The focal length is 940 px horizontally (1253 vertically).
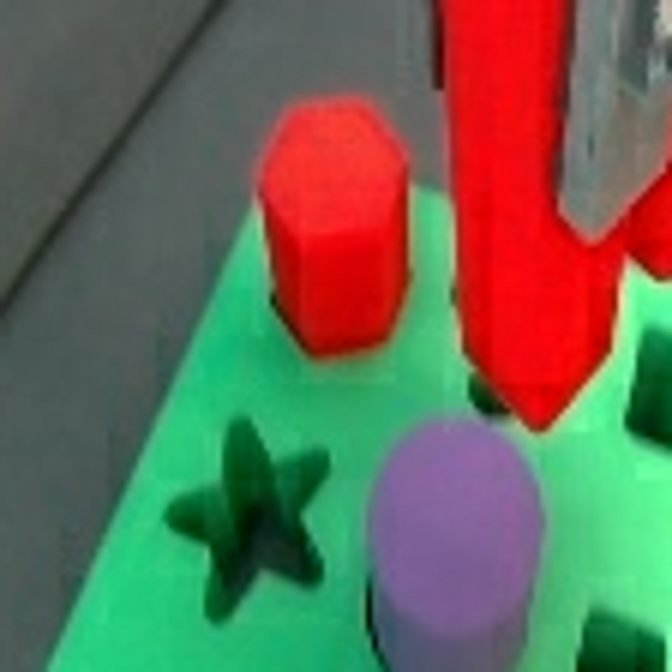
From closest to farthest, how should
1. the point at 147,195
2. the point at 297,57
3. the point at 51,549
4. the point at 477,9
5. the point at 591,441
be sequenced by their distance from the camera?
the point at 477,9 < the point at 591,441 < the point at 51,549 < the point at 147,195 < the point at 297,57

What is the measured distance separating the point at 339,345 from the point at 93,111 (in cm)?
17.6

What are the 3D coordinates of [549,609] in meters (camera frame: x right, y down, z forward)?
(0.069, 0.066, 0.299)

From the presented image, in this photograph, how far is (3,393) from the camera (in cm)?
41.0

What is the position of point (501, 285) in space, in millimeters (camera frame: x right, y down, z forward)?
(30, -7, 168)

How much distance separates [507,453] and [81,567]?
0.18 meters

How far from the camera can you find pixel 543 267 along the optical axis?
6.26 inches

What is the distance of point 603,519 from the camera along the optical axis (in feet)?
1.02

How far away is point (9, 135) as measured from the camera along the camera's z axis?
0.43 meters

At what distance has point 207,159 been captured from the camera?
457 millimetres

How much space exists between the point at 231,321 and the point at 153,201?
0.11 metres

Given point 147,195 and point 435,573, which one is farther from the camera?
point 147,195

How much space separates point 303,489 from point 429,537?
0.09 meters

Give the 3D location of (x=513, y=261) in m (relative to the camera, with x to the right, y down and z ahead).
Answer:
(0.031, -0.010, 0.162)

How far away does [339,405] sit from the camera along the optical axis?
0.34 meters

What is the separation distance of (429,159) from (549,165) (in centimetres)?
30.8

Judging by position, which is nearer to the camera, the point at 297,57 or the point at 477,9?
the point at 477,9

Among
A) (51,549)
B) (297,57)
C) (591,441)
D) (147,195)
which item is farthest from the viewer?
(297,57)

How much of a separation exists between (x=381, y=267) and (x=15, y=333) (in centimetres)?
18.3

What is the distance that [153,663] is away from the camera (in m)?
0.30

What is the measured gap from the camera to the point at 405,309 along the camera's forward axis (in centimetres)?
35.3

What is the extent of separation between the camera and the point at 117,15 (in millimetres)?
460

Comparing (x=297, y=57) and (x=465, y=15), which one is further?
(x=297, y=57)
